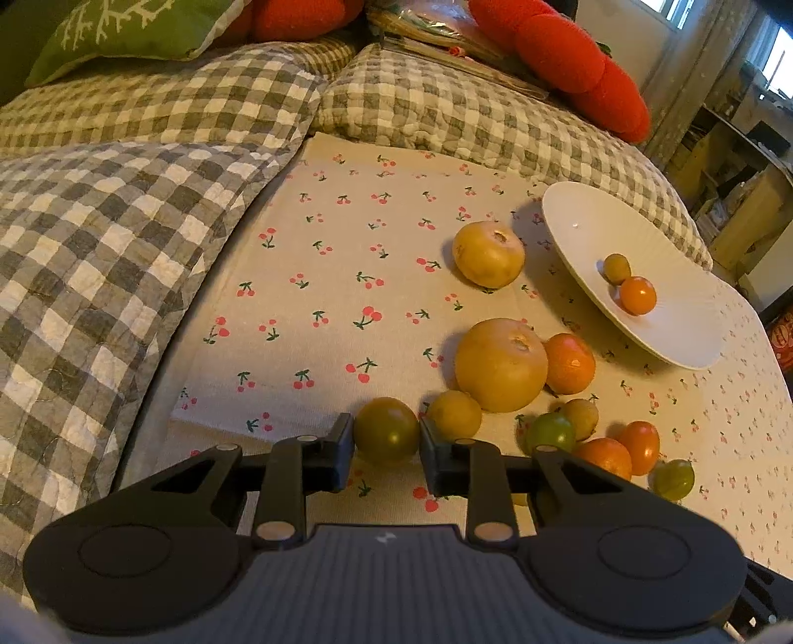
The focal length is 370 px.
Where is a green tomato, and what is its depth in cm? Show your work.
Location: (387, 432)
Opposite edges: (386, 397), (386, 464)
Size in the image = 464 - 397 = 67 px
Physical size: about 2.9 cm
Distance from the camera = focal length * physical size / size in the image = 370 * 2.9 / 67 = 16.0 cm
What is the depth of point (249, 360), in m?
0.186
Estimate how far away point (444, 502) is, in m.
0.165
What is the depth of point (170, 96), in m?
0.238
